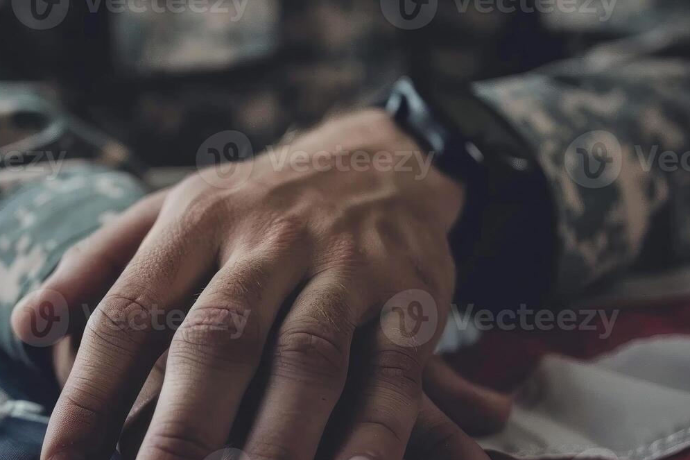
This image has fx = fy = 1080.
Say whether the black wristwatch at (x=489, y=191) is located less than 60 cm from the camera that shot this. yes
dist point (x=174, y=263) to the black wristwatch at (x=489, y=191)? about 11.9 cm
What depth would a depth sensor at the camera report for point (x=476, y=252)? about 34.6 cm
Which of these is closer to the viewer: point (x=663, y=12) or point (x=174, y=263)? point (x=174, y=263)
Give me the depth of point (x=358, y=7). about 50.0 cm
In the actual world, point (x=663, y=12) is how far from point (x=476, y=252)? about 20.9 cm
